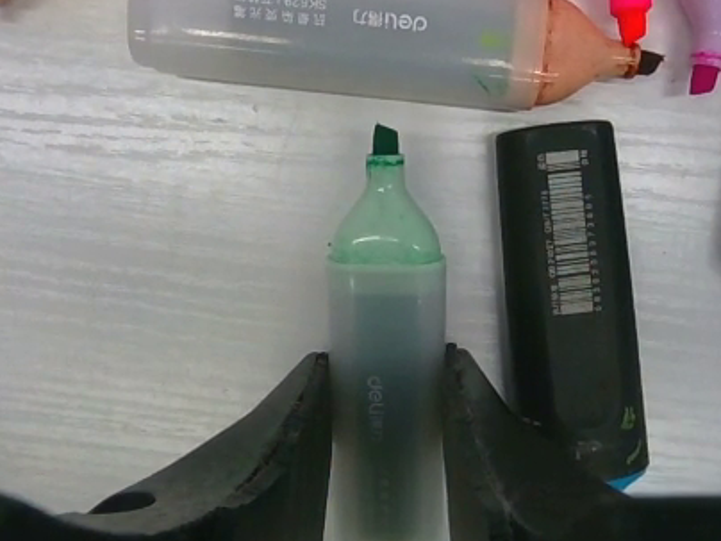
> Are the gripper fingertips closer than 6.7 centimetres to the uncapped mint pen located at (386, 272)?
yep
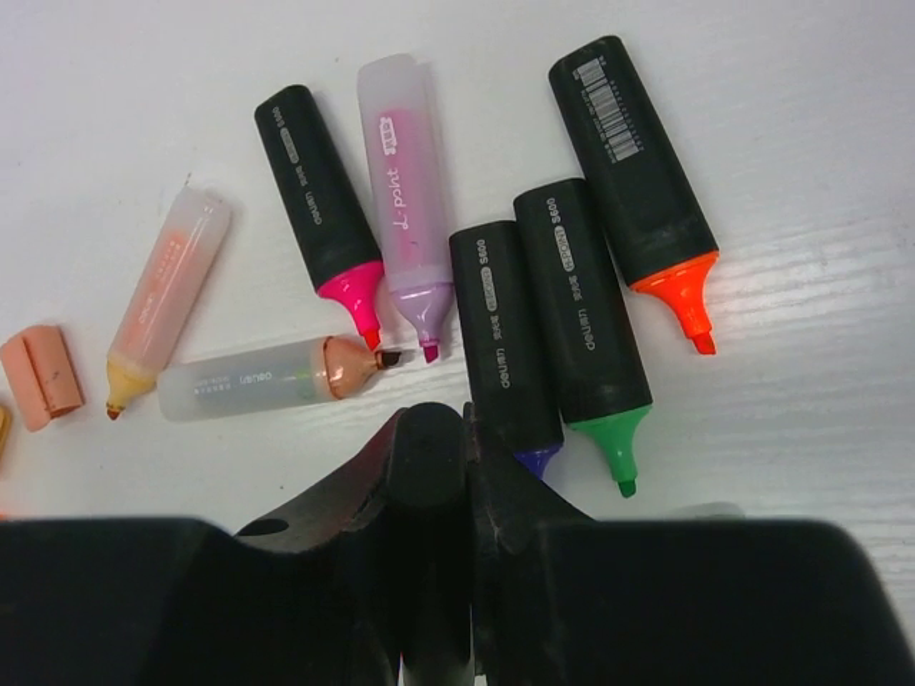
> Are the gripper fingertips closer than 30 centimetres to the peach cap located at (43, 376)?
yep
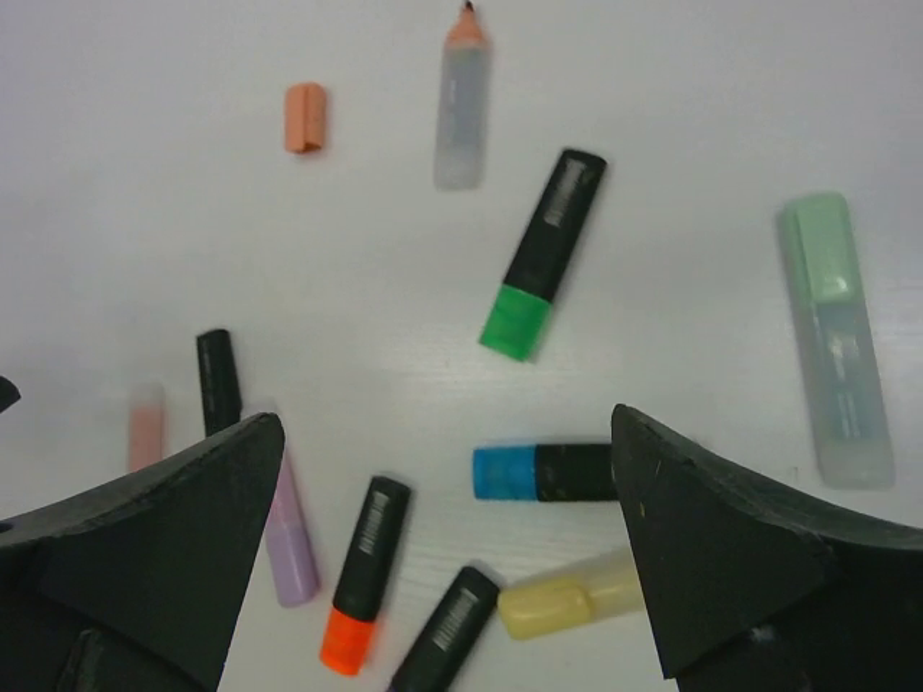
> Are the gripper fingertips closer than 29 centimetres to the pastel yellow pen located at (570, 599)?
yep
